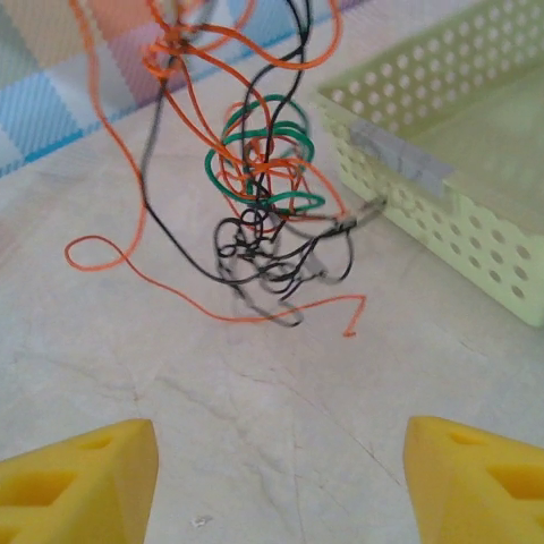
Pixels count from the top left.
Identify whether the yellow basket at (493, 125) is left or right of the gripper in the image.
The yellow basket? right.

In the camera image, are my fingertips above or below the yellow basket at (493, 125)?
In the camera image, the fingertips are below the yellow basket at (493, 125).

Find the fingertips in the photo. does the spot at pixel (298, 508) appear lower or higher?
The spot at pixel (298, 508) is lower in the photo.

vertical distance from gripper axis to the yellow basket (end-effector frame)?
0.9 inches up.

